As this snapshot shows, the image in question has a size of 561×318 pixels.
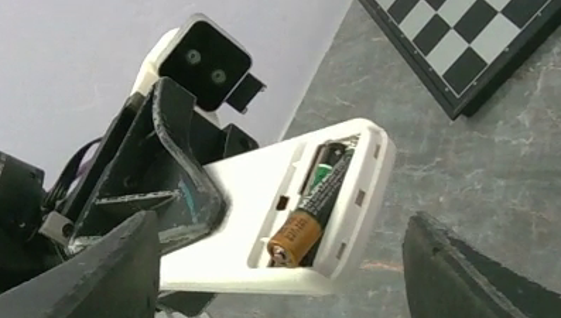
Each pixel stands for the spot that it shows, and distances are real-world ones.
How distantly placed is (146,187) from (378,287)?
29.7 cm

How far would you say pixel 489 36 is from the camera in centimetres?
50.1

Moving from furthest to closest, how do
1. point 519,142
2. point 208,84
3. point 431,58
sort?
point 431,58, point 519,142, point 208,84

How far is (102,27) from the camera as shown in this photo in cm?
70.6

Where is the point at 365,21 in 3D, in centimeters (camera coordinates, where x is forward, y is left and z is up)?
(70.9, -9.9, 16.0)

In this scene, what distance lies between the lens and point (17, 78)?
2.226 ft

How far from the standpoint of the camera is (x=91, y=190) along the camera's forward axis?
0.282 m

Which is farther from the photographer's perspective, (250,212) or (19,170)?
(19,170)

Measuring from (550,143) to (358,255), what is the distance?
321 millimetres

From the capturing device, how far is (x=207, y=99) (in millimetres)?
346

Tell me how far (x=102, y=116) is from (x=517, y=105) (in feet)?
1.545

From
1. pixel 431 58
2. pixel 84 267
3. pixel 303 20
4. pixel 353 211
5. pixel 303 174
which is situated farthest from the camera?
pixel 303 20

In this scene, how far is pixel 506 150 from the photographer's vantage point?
0.464 meters

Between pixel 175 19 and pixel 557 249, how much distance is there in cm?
51.5

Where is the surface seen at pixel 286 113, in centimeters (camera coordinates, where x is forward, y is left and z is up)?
(78.5, -0.8, 5.8)

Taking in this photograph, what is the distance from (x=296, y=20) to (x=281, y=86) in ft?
0.294

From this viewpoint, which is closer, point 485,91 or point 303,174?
point 303,174

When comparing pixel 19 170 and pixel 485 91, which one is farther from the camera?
pixel 485 91

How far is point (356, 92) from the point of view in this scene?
662 mm

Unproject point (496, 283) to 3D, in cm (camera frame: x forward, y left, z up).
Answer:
(9.8, -3.5, -2.0)

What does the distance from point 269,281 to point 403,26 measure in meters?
0.475

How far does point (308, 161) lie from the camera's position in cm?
19.7

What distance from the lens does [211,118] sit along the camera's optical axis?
34.4cm
